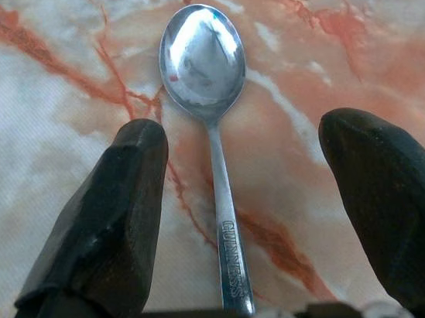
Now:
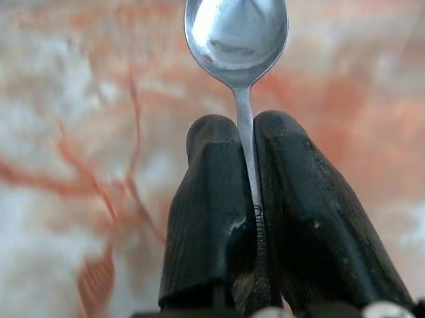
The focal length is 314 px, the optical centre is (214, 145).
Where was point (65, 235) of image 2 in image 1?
[86, 139]
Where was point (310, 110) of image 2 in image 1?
[374, 69]
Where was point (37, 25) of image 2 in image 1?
out of view
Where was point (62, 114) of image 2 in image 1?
[107, 5]
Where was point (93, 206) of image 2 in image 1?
[117, 117]
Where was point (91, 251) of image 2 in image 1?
hidden
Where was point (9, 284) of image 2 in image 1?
[33, 170]
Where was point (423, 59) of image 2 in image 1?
out of view
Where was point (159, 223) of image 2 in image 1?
[173, 153]
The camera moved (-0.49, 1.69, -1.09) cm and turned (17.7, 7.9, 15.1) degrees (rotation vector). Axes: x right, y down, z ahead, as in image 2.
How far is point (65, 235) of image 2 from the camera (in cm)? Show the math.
Same point in image 1: (86, 139)
Lens distortion: small
Without the rotation = (86, 139) rotated by (-17.7, -7.9, -15.1) degrees = (39, 286)
Disparity in y = 286 - 235 = 51 px
Pixels from centre = 286 - 145 = 141 px
Depth = (focal length · move down - pixels from centre · move ahead) / disparity = (314 · 1.69 - 141 · (-1.09)) / 51 = (530.66 - (-153.69)) / 51 = 684.35 / 51 = 13.4 cm
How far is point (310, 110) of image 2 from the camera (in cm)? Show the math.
Same point in image 1: (374, 69)
Lens distortion: small
Without the rotation = (374, 69) rotated by (-17.7, -7.9, -15.1) degrees = (307, 138)
Disparity in y = 138 - 110 = 28 px
Pixels from centre = 138 - 145 = -7 px
Depth = (focal length · move down - pixels from centre · move ahead) / disparity = (314 · 1.69 - (-7) · (-1.09)) / 28 = (530.66 - 7.63) / 28 = 523.03 / 28 = 18.7 cm
